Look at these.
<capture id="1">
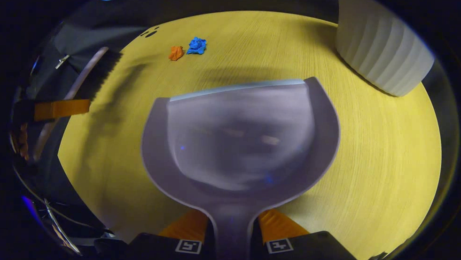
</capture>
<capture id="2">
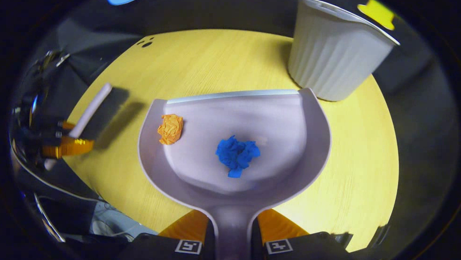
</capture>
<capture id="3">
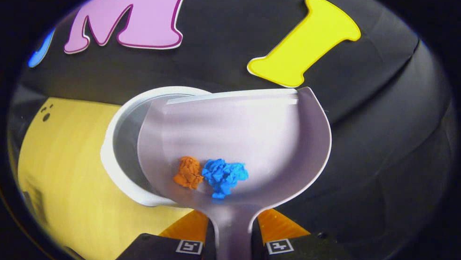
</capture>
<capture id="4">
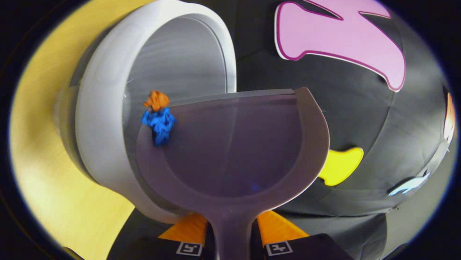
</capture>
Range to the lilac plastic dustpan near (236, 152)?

~15.3 cm

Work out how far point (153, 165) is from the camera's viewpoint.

~13.5 cm

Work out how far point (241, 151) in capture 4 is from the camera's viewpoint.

~15.3 cm

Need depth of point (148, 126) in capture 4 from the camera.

~15.6 cm

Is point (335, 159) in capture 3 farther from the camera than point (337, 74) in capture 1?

Yes

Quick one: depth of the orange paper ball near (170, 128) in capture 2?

~17.6 cm

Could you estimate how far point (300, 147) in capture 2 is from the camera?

~15.9 cm

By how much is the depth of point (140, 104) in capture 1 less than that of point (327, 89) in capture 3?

14.6 cm

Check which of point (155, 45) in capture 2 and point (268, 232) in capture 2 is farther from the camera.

Point (155, 45) in capture 2

